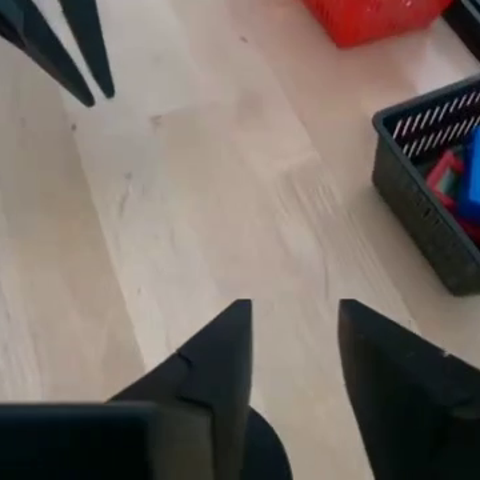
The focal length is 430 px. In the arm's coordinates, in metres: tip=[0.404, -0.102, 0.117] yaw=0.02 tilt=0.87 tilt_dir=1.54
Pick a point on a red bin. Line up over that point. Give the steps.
Red bin: pixel (367, 22)
Where the gripper would land: (257, 395)
Offset right in the image ~ 0.074 m
Offset up in the image ~ 0.246 m
Image right, in the arm's axes = (cos(yaw), sin(yaw)) = (cos(0.02), sin(0.02)) = (1.000, 0.020)
Image up, in the arm's axes = (-sin(yaw), cos(yaw)) = (-0.020, 1.000)
Move = offset right * image right + offset up * image up = 0.074 * (1.000, 0.020) + 0.246 * (-0.020, 1.000) = (0.069, 0.247) m
New position = tip + move = (0.404, -0.102) + (0.069, 0.247) = (0.473, 0.145) m
Distance to move = sqrt(0.069**2 + 0.247**2) = 0.256 m
Lined up already (within 0.02 m)? 0.256 >= 0.02, so no
